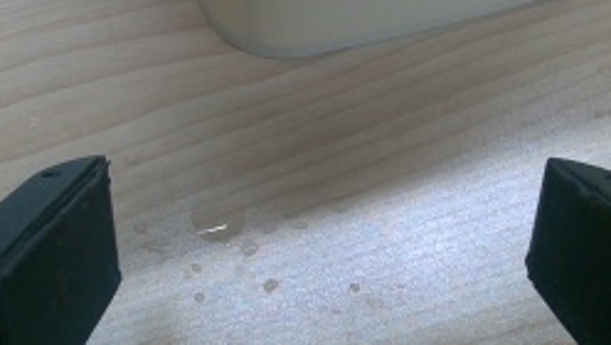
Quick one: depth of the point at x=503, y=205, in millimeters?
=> 136 mm
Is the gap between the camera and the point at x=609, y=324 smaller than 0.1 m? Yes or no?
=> Yes
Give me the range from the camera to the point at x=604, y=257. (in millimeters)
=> 80 mm
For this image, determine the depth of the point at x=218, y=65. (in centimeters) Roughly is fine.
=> 16 cm
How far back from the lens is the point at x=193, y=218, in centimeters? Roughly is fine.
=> 13 cm
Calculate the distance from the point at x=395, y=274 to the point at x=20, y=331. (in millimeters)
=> 82 mm
